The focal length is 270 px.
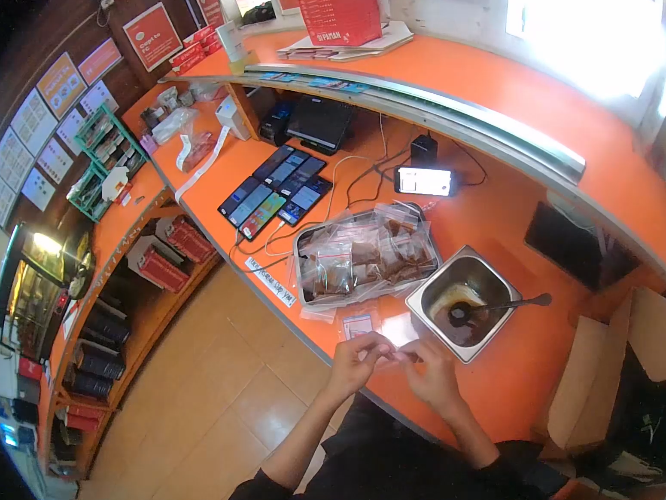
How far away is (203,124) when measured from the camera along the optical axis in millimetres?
1391

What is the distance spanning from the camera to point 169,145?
49.63 inches

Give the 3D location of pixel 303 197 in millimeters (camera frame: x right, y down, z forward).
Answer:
(-86, -150, 741)

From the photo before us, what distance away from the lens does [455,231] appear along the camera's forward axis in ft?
1.847

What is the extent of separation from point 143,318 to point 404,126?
6.620ft

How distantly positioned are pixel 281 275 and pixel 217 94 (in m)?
1.284

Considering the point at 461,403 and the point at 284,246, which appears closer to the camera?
the point at 461,403

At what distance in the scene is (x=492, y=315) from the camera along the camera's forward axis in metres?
0.465

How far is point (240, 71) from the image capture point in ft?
2.181

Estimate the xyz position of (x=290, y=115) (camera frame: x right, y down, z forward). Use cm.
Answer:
(-16.0, -47.6, 84.4)

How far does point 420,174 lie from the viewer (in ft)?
2.038

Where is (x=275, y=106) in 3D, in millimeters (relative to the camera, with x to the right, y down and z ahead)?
(-222, -524, 853)

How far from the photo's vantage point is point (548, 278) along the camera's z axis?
0.448m

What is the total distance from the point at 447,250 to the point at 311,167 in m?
0.483

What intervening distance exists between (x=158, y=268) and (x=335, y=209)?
4.623 ft

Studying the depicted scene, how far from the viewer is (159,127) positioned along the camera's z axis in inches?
52.90

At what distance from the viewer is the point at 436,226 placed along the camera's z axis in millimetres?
577

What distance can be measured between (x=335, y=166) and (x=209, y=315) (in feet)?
4.619

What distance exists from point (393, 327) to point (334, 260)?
0.599 feet
